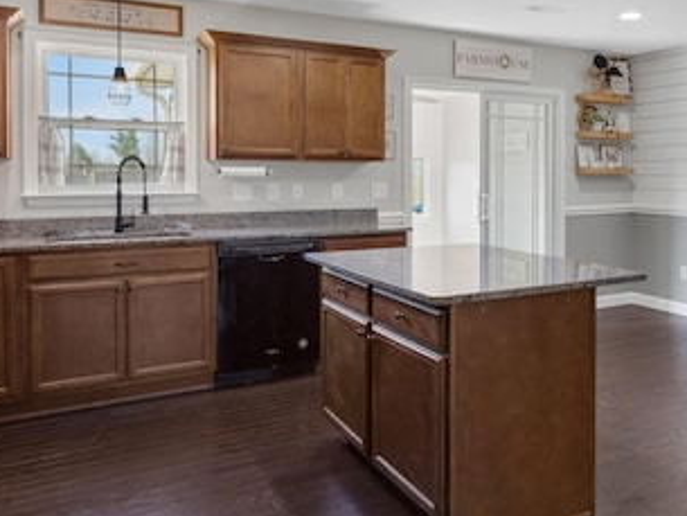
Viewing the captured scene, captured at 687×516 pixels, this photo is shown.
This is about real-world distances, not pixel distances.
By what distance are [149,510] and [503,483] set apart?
143cm

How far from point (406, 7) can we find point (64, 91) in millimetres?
2279

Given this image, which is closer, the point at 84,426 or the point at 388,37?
the point at 84,426

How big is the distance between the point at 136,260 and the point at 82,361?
0.61 meters

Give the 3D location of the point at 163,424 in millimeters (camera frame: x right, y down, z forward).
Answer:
(-898, 856, 3994)

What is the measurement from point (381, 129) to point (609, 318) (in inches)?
105

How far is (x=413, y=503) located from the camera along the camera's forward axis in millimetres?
2696

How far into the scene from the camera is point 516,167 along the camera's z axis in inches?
238

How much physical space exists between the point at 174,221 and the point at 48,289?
96cm

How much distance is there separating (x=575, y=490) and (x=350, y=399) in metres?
1.08

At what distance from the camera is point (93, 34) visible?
4679mm

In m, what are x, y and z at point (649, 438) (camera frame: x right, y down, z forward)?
(1.53, 0.90, 3.27)

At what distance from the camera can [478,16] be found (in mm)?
4924

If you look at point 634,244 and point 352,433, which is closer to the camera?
point 352,433

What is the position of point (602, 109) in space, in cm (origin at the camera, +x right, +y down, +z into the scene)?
(249, -143, 614)

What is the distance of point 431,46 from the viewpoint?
5.44m

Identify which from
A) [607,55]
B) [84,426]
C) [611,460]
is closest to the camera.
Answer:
[611,460]

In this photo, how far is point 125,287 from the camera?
4.26 m

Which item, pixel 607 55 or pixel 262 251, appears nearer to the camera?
pixel 262 251

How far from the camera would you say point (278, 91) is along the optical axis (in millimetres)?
4735

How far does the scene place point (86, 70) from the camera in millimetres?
4724

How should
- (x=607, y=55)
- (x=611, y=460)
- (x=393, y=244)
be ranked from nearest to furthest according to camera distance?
(x=611, y=460) < (x=393, y=244) < (x=607, y=55)

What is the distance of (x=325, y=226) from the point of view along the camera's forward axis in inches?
203
